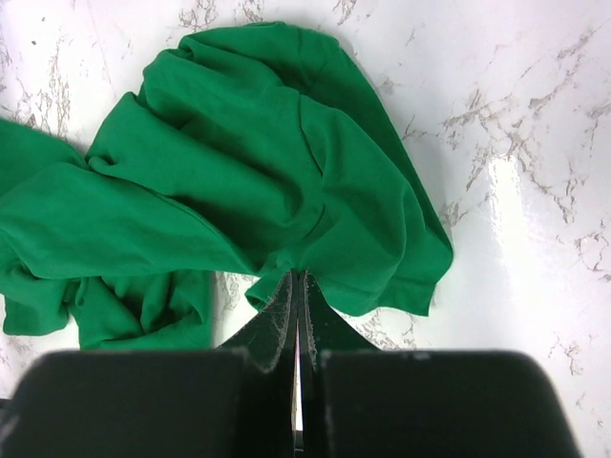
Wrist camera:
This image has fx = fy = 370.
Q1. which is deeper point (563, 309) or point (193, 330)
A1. point (193, 330)

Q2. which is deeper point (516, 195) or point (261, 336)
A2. point (516, 195)

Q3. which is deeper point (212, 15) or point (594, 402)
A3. point (212, 15)

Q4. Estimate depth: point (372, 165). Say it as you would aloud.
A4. twenty-one centimetres

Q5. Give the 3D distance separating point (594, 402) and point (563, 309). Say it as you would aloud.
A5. six centimetres

